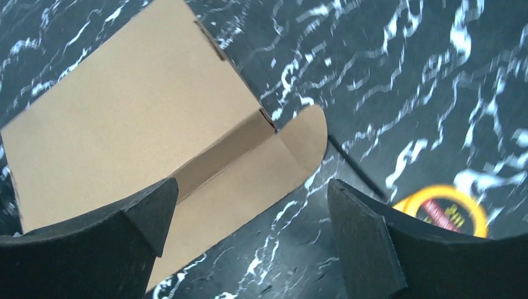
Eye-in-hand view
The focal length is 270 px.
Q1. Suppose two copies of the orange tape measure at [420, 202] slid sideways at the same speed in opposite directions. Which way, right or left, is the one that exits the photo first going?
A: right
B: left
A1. A: right

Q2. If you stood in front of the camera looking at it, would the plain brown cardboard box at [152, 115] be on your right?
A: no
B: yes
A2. B: yes

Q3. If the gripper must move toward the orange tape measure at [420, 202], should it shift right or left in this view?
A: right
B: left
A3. A: right

